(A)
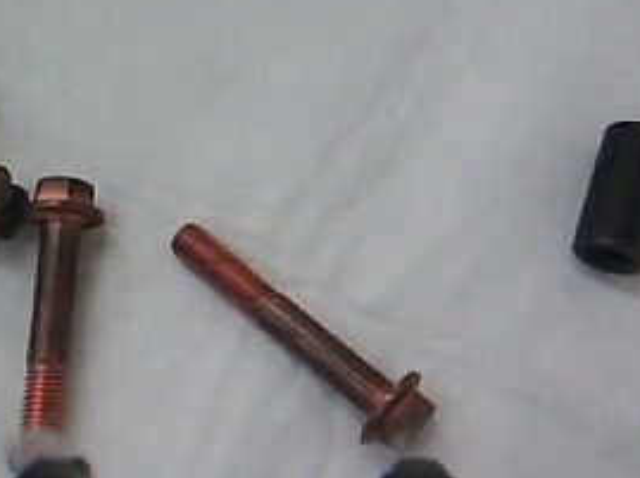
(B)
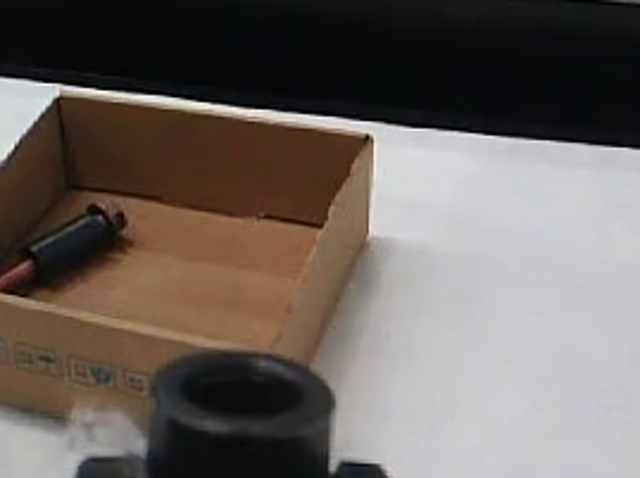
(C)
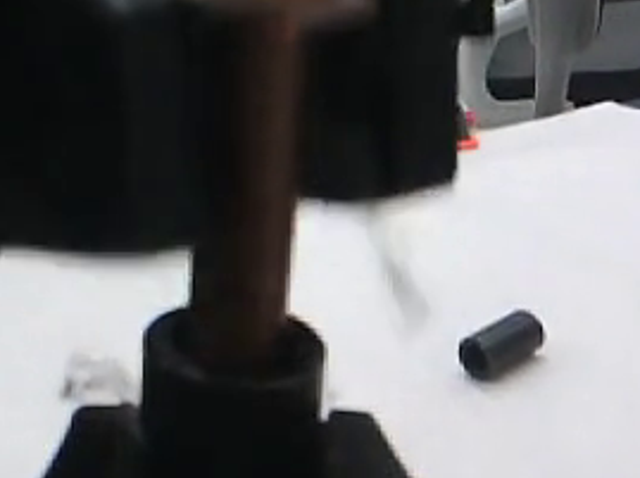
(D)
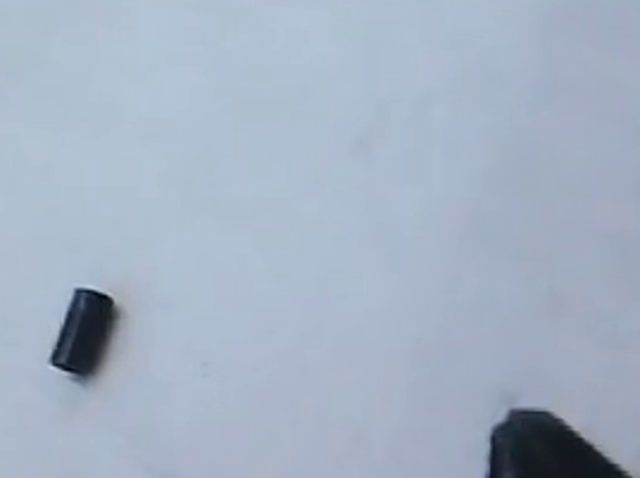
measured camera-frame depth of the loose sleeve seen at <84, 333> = 0.492 meters
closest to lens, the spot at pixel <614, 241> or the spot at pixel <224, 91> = The spot at pixel <614, 241>
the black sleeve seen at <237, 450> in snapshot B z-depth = 0.101 meters
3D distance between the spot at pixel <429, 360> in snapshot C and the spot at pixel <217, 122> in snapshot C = 0.387 meters
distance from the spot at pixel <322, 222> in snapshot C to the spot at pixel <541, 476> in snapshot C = 0.259 meters
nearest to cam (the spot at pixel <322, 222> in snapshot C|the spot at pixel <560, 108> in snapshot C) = The spot at pixel <322, 222> in snapshot C
